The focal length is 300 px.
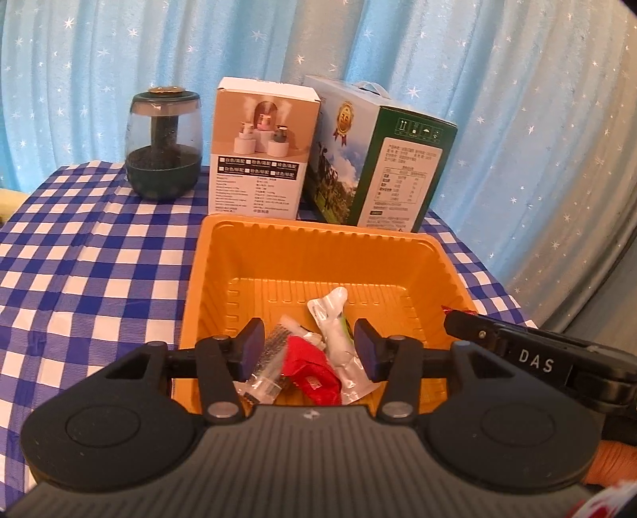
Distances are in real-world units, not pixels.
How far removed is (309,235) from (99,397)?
0.868 ft

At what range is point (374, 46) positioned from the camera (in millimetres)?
548

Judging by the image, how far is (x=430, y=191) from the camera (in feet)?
1.25

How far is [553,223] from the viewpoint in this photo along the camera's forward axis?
811 millimetres

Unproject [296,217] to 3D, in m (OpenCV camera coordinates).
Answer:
(-0.021, -0.052, 0.444)

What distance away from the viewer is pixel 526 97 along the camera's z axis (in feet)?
1.74

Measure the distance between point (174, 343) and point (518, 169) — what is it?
0.86m

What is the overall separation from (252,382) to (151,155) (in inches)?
13.82

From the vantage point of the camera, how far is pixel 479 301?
0.38 metres

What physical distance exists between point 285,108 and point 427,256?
25.1 cm

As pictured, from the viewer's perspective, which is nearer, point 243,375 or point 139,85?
point 243,375

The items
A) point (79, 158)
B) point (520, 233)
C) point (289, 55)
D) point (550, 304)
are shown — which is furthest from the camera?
point (550, 304)

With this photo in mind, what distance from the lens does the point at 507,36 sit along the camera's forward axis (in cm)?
45.3

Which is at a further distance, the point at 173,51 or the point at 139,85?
the point at 139,85

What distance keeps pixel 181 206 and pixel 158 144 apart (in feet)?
0.34

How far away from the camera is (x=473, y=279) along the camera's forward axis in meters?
0.41

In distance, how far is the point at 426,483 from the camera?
0.123ft

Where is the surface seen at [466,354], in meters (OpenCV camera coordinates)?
(0.050, 0.033, 0.082)

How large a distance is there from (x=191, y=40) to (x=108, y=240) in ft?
1.54

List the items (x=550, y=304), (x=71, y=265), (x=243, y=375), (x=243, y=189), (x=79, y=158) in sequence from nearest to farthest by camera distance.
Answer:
(x=243, y=375), (x=71, y=265), (x=243, y=189), (x=79, y=158), (x=550, y=304)

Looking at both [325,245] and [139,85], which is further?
[139,85]

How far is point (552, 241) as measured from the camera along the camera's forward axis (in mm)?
843

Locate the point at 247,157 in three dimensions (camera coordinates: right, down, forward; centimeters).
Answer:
(-8.3, -12.4, 37.3)
